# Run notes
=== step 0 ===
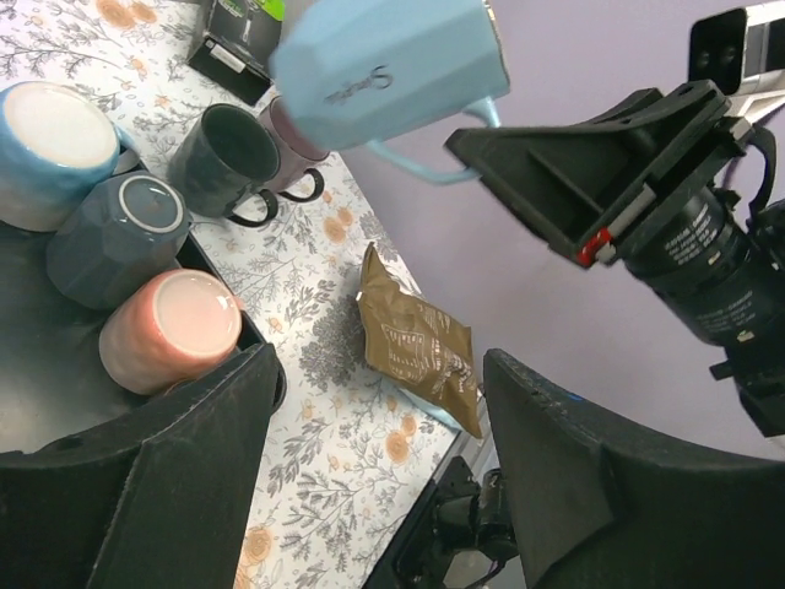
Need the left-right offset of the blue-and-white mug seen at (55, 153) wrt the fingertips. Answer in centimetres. left: 23.3 cm
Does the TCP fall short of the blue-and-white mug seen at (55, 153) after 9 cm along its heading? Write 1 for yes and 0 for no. 1
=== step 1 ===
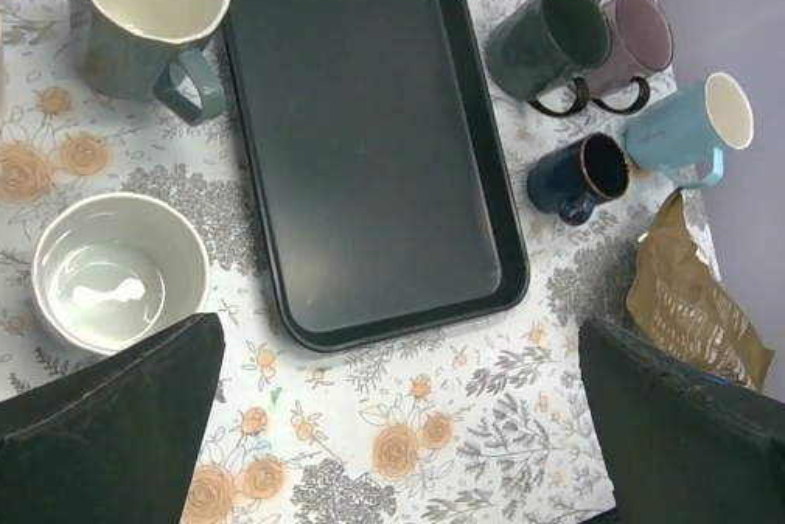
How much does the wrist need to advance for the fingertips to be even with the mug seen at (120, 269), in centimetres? 16.4 cm
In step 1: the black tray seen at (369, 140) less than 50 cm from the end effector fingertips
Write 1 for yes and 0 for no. 1
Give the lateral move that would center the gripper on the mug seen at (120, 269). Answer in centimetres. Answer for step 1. left: 18.6 cm
